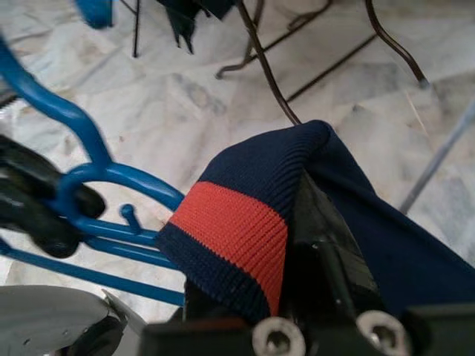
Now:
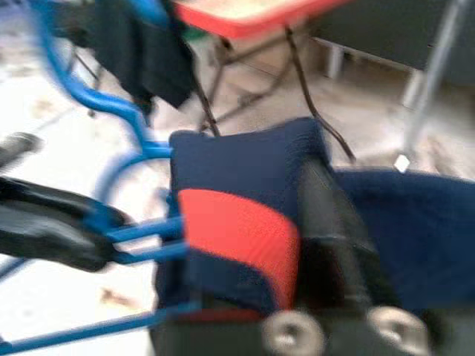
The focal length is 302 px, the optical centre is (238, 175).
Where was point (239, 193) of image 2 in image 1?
moved
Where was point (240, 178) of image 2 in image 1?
moved
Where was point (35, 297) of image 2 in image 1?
hidden
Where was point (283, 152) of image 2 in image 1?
moved
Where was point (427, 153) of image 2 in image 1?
out of view
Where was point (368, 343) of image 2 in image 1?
on the gripper
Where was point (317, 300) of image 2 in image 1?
on the gripper
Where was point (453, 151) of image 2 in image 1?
out of view
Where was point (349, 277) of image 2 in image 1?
on the gripper
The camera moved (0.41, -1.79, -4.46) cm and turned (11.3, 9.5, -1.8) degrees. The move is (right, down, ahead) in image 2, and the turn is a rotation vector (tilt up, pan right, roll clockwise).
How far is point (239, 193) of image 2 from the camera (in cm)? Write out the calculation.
In image 1: it moved, so can't triangulate
Depth by eye ~ 7.0 cm
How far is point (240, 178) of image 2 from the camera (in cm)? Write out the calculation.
In image 1: it moved, so can't triangulate
Depth by eye ~ 7.0 cm
